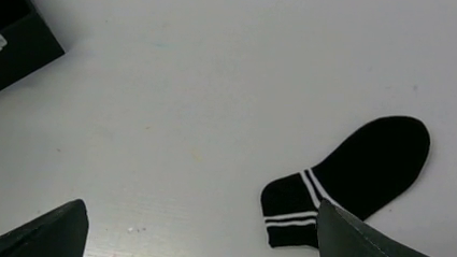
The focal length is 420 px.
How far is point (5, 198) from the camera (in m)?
0.48
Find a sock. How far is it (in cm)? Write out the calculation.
Position in the image: (380, 161)
Endpoints: (267, 232), (428, 133)
Size in the image = √((428 - 267)² + (232 - 133)²) = 189 px
Real size ≈ 19.5 cm
Depth = focal length · real size / size in the image = 420 · 19.5 / 189 = 43.3 cm
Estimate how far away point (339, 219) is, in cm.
12.4
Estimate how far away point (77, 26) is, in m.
0.57
